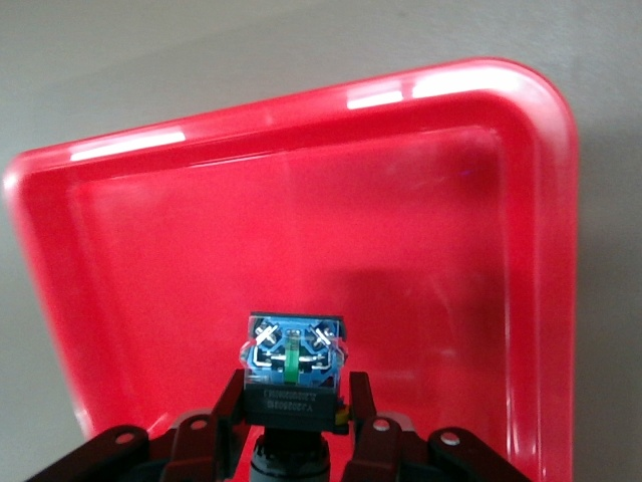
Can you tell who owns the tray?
No, the photo doesn't show who owns it.
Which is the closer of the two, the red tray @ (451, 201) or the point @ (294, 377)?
The point @ (294, 377).
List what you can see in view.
A red tray, a grey surface, a black gripper and a small blue and black part with a clear cover.
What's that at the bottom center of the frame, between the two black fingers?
It's a small blue and black part with a clear cover and a green strip down the middle.
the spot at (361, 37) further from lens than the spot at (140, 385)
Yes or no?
No.
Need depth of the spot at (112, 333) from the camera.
Around 11.8 inches.
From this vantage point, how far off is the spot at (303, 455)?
Around 5.2 inches.
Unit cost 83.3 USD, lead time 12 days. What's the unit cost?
The unit cost is 83.3 USD.
